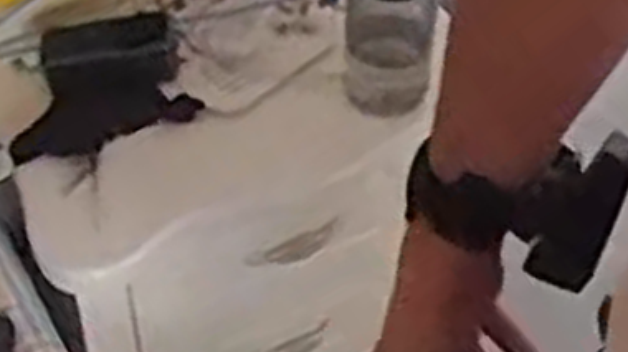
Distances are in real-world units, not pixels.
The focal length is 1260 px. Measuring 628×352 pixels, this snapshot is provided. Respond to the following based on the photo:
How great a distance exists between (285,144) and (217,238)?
0.367 feet

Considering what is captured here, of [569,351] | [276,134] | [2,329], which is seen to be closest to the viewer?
[569,351]

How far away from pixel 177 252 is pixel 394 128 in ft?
0.781

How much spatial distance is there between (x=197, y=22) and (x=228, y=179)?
0.202 m

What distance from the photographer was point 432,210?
561 millimetres

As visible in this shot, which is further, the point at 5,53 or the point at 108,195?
the point at 5,53

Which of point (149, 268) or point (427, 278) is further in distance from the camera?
point (149, 268)

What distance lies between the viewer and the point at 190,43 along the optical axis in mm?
1279

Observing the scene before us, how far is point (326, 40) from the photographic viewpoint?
1.308 meters

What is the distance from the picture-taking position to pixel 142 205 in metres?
1.163

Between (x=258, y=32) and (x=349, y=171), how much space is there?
0.639 feet

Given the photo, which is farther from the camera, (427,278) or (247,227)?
(247,227)

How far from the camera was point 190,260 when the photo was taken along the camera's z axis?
47.68 inches

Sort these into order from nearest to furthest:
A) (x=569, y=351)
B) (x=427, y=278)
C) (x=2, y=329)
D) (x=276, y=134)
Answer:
(x=427, y=278), (x=569, y=351), (x=2, y=329), (x=276, y=134)

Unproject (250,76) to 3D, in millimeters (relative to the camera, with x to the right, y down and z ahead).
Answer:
(-64, -100, 1269)

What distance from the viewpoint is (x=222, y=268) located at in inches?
49.40

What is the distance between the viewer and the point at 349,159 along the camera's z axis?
1199 mm

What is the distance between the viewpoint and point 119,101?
1.290 metres

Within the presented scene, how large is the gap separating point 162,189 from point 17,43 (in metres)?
0.245

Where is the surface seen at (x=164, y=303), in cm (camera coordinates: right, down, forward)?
(-14.7, 12.5, 122.9)

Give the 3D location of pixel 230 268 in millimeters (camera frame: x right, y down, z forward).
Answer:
(-84, 93, 1264)

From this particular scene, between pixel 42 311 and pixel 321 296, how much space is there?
378mm

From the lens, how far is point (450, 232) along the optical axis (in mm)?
565
